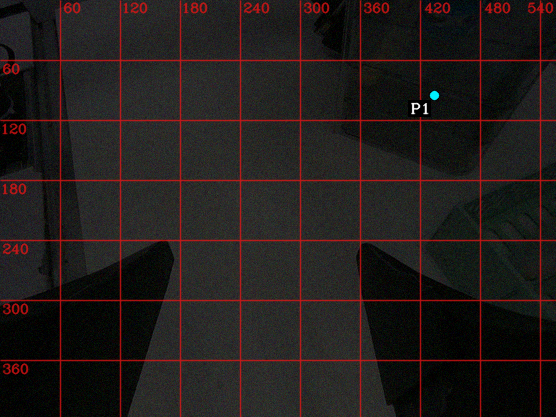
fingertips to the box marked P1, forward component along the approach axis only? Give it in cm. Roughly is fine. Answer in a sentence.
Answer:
Only counting the approach direction, the box marked P1 is forward of the fingertip plane by 23 centimeters.
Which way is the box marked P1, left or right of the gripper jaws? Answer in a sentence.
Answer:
Measured against the claw, the box marked P1 lies right.
